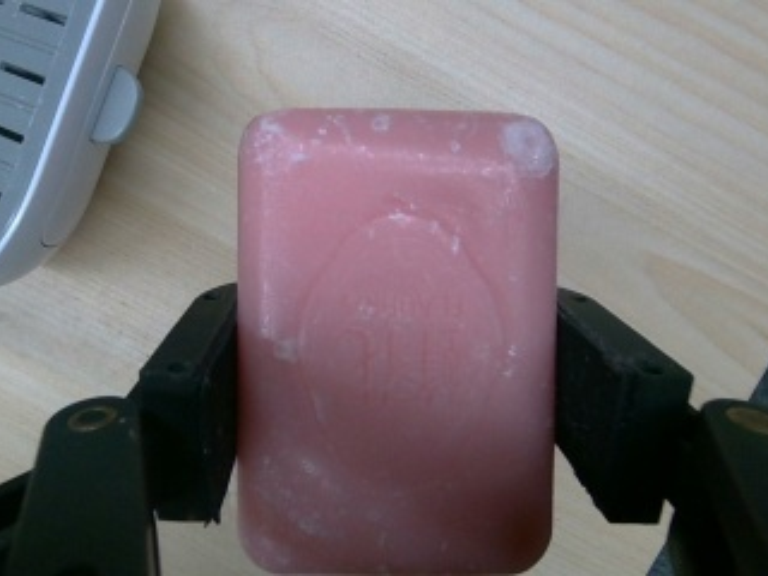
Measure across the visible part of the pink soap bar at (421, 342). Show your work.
Actual span ≈ 4.8 cm
Opposite edges: (241, 342), (553, 342)
Span in the image = 553 − 241 = 312 px
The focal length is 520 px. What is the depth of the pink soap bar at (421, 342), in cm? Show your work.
Distance = focal length × actual span / span in the image = 520 × 4.8 / 312 = 8.0 cm
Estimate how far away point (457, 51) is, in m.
0.177
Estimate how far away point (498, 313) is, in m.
0.077
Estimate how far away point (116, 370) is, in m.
0.182
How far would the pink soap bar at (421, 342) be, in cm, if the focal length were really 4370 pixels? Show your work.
Distance = focal length × actual span / span in the image = 4370 × 4.8 / 312 = 67.2 cm
